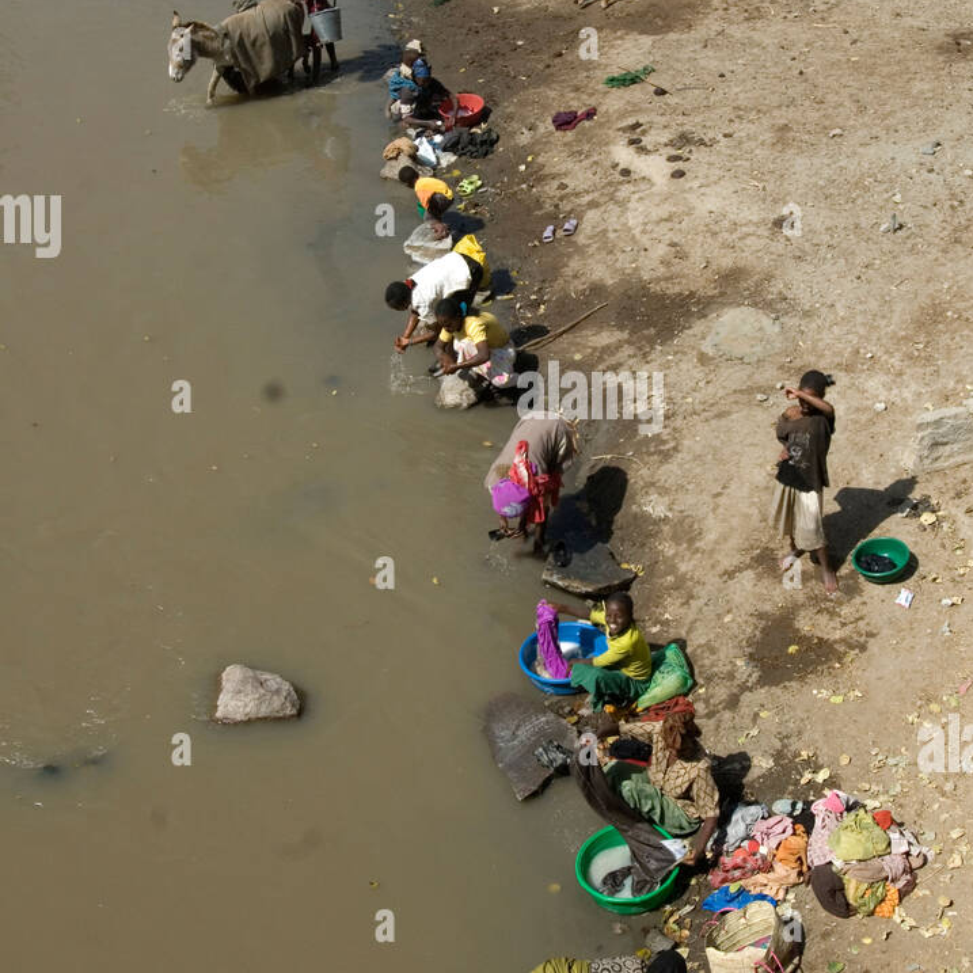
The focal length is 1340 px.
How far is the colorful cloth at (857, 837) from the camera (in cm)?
679.7
